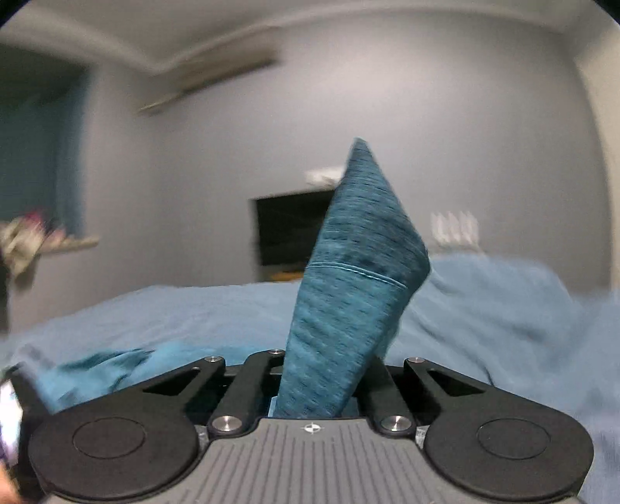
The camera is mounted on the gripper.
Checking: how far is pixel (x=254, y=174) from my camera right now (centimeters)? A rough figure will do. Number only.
207
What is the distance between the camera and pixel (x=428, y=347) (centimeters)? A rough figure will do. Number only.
38
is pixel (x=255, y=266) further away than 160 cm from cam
Yes
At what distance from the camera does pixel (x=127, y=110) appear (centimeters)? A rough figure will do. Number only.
206
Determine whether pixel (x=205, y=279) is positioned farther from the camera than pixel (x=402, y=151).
Yes
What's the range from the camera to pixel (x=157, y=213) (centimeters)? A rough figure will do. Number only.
237
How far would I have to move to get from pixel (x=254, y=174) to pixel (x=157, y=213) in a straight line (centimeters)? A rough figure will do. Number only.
106
